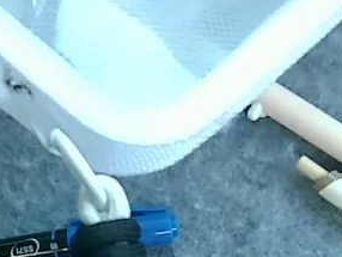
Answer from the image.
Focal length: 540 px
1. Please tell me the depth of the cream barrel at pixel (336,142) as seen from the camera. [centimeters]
It's about 20.0 cm away.
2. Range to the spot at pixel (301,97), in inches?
Depth: 8.4 in.
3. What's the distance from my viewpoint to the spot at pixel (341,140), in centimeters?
20.0 cm.
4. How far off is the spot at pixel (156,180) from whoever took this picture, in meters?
Roughly 0.203 m from the viewpoint.
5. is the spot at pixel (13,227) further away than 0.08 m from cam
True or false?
True
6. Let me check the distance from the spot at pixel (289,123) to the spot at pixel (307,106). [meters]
0.009 m or so.
